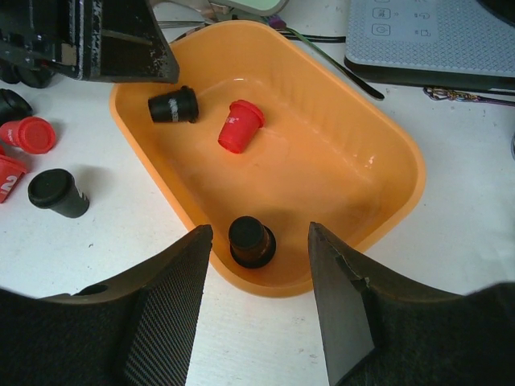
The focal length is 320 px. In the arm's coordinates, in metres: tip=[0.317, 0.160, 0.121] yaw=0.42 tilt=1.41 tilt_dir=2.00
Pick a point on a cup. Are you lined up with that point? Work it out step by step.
Cup: at (245, 120)
Going straight down, the gripper lands at: (266, 289)
Gap right in the picture: about -0.014 m
Gap up in the picture: about 0.147 m
Picture right, in the arm's axes = (cos(yaw), sin(yaw)) = (cos(0.42), sin(0.42)) = (0.913, 0.408)
Picture up, in the arm's axes = (-sin(yaw), cos(yaw)) = (-0.408, 0.913)
Move = gap right * picture right + gap up * picture up = -0.014 * (0.913, 0.408) + 0.147 * (-0.408, 0.913) = (-0.073, 0.128) m
New position = tip + move = (0.317, 0.160) + (-0.073, 0.128) = (0.244, 0.288) m
Length of the move = sqrt((-0.073)^2 + 0.128^2) = 0.147 m
Lined up (within 0.02 m)? 0.147 >= 0.02, so no
